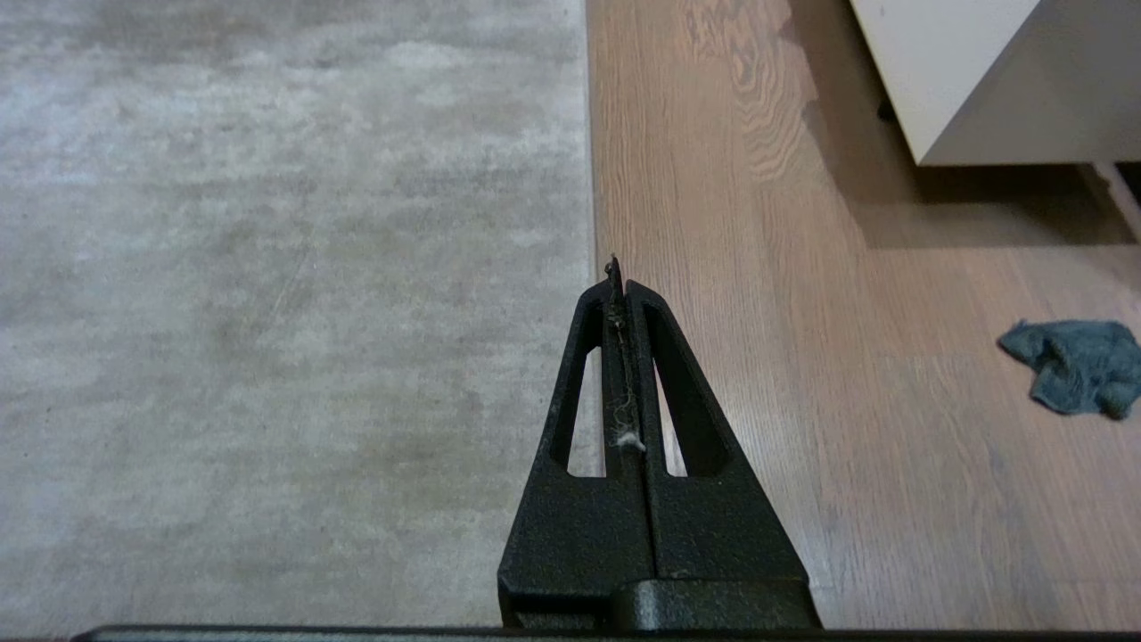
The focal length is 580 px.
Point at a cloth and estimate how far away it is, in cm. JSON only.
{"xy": [1074, 380], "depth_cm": 75.1}
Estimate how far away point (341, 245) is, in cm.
88.8
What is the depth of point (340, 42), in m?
1.10
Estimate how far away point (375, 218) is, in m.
0.91
